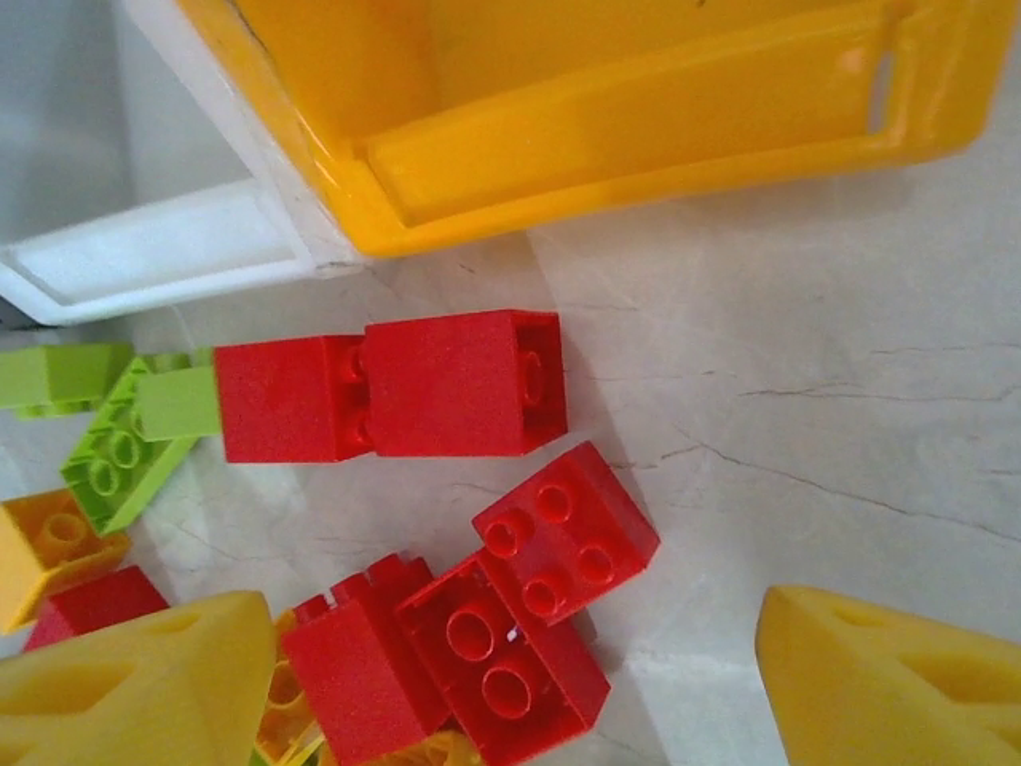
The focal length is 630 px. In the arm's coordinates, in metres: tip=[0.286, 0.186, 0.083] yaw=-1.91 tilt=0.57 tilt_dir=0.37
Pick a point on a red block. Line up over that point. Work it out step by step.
Red block: pixel (469, 383)
Going straight down, the gripper lands at: (600, 532)
Gap right in the image ≈ -0.026 m
Gap up in the image ≈ 0.034 m
Image right, in the arm's axes = (cos(yaw), sin(yaw)) = (cos(-1.91), sin(-1.91)) = (-0.333, -0.943)
Image up, in the arm's axes = (-sin(yaw), cos(yaw)) = (0.943, -0.333)
Move = gap right × image right + gap up × image up = -0.026 × (-0.333, -0.943) + 0.034 × (0.943, -0.333) = (0.041, 0.013) m
Goal = tip + move = (0.286, 0.186) + (0.041, 0.013) = (0.327, 0.199) m
Distance to move = √(0.041² + 0.013²) = 0.043 m
Already lined up (within 0.02 m)? 0.043 ≥ 0.02, so no
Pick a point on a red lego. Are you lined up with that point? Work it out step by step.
Red lego: pixel (292, 394)
Going straight down, the gripper lands at: (600, 532)
Gap right in the image ≈ -0.076 m
Gap up in the image ≈ 0.032 m
Image right, in the arm's axes = (cos(yaw), sin(yaw)) = (cos(-1.91), sin(-1.91)) = (-0.333, -0.943)
Image up, in the arm's axes = (-sin(yaw), cos(yaw)) = (0.943, -0.333)
Move = gap right × image right + gap up × image up = -0.076 × (-0.333, -0.943) + 0.032 × (0.943, -0.333) = (0.055, 0.061) m
Goal = tip + move = (0.286, 0.186) + (0.055, 0.061) = (0.341, 0.247) m
Distance to move = √(0.055² + 0.061²) = 0.082 m
Lined up (within 0.02 m)? 0.082 ≥ 0.02, so no
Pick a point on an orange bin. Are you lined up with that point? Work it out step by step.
Orange bin: pixel (441, 120)
Going straight down, the gripper lands at: (600, 532)
Gap right in the image ≈ -0.023 m
Gap up in the image ≈ 0.085 m
Image right, in the arm's axes = (cos(yaw), sin(yaw)) = (cos(-1.91), sin(-1.91)) = (-0.333, -0.943)
Image up, in the arm's axes = (-sin(yaw), cos(yaw)) = (0.943, -0.333)
Move = gap right × image right + gap up × image up = -0.023 × (-0.333, -0.943) + 0.085 × (0.943, -0.333) = (0.088, -0.007) m
Goal = tip + move = (0.286, 0.186) + (0.088, -0.007) = (0.374, 0.179) m
Distance to move = √(0.088² + (-0.007)²) = 0.088 m
Lined up (within 0.02 m)? 0.088 ≥ 0.02, so no
